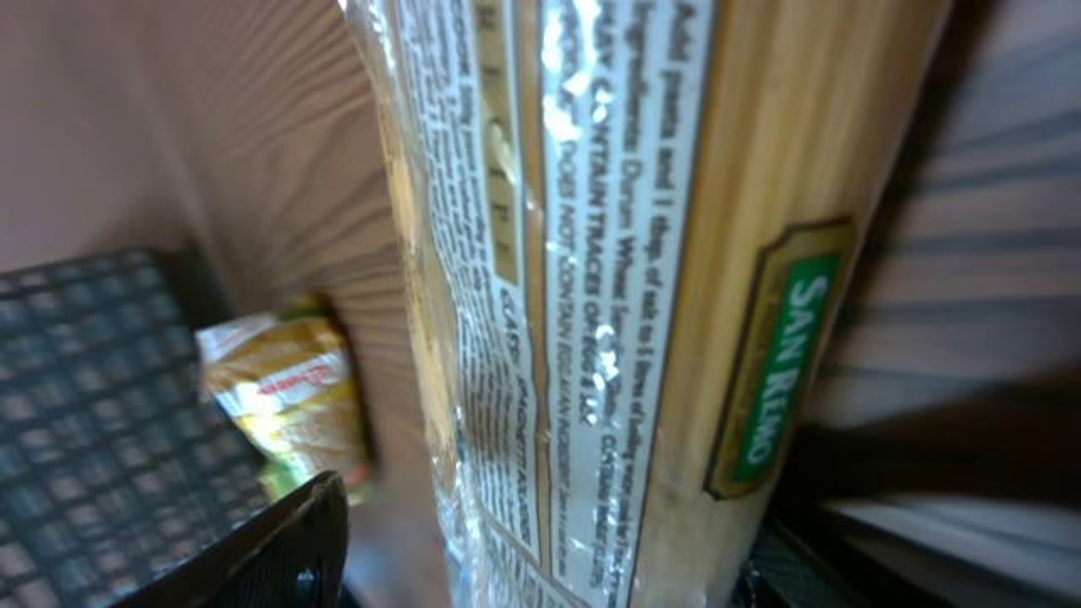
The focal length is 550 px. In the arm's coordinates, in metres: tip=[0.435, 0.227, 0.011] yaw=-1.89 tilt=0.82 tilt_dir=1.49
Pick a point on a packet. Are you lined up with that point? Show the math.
Packet: pixel (276, 355)
Spot straight below the gripper: (534, 502)
Error right in the picture ≈ -0.154 m
Error up in the picture ≈ -0.063 m (measured parallel to the ground, though from here the point appears above the landing spot)
Picture right, in the arm's axes = (cos(yaw), sin(yaw)) = (cos(-1.89), sin(-1.89)) = (-0.314, -0.949)
Picture up, in the arm's axes = (-sin(yaw), cos(yaw)) = (0.949, -0.314)
Move = error right × picture right + error up × picture up = -0.154 × (-0.314, -0.949) + (-0.063) × (0.949, -0.314) = (-0.011, 0.166) m
New position = tip + move = (0.435, 0.227) + (-0.011, 0.166) = (0.424, 0.393) m
Length of the move = √((-0.011)² + 0.166²) = 0.166 m
Lined up (within 0.02 m)? 0.166 ≥ 0.02, so no
